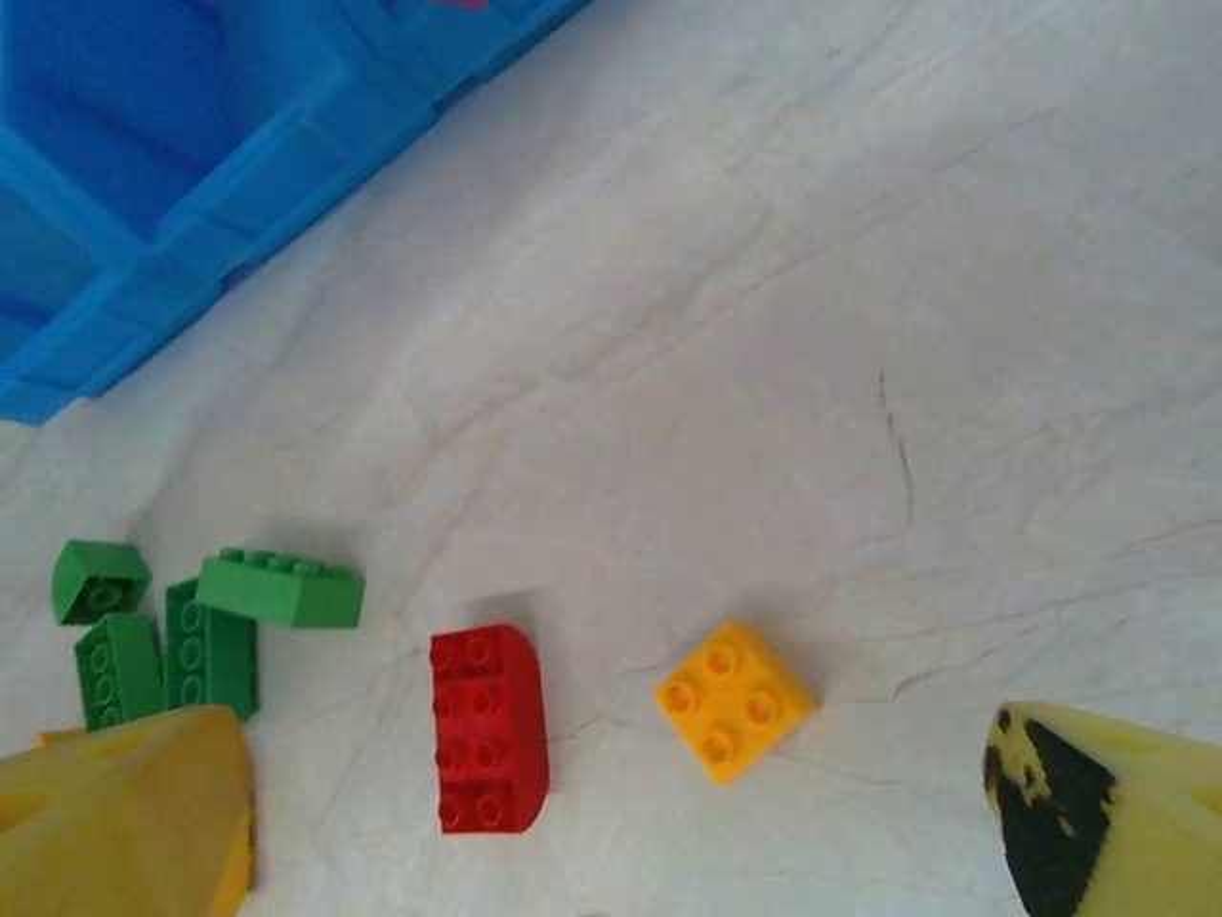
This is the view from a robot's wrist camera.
Prompt: Is the small square orange plastic brick at 732,698 over 10 mm wide?
Response: Yes

Prompt: Should the green brick at 100,577 go down or up in the frame in order to reach the red oblong studded plastic brick at 493,774?
Response: Down

Prompt: Does the red oblong studded plastic brick at 493,774 have a width below 80 mm?
Response: Yes

